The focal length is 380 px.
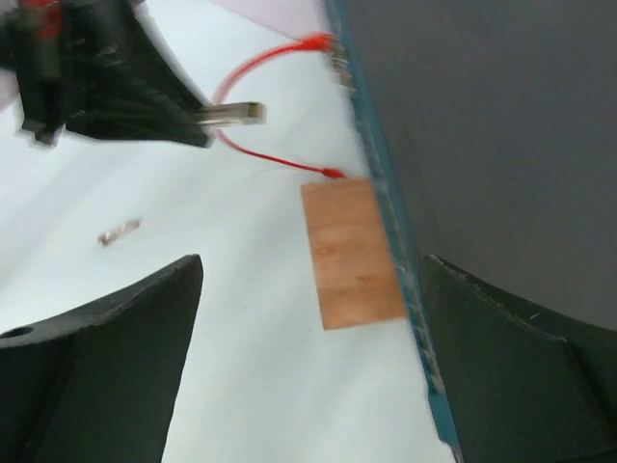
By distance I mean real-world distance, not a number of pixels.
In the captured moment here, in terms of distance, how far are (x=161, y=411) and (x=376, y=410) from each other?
1.307 feet

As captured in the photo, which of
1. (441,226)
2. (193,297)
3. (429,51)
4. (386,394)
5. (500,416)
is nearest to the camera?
(500,416)

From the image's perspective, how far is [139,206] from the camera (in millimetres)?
602

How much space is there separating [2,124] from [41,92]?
2.266ft

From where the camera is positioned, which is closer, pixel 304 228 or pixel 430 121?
pixel 430 121

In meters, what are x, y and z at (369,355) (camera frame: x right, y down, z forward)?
(0.074, 0.159, 0.492)

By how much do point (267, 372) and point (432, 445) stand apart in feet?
0.70

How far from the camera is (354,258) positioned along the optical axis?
0.55m

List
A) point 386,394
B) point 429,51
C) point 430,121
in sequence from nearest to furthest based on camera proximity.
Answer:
point 430,121
point 429,51
point 386,394

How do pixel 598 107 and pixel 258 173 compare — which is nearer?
pixel 598 107

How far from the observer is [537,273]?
21.9cm

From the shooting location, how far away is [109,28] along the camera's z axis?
0.17 metres

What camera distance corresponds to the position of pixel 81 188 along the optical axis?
617 mm

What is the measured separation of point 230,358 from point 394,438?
0.22 meters

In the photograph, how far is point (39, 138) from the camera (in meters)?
0.20

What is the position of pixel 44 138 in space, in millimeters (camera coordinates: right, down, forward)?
(-143, -51, 198)

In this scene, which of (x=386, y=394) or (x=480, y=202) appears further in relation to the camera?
(x=386, y=394)

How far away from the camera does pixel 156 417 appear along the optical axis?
0.367ft

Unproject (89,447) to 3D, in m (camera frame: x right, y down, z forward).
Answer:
(-0.048, 0.045, 0.079)

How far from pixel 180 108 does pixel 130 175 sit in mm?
464

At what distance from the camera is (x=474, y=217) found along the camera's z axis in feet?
0.78

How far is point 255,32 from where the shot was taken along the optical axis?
28.91 inches

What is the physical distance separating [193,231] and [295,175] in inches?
7.64
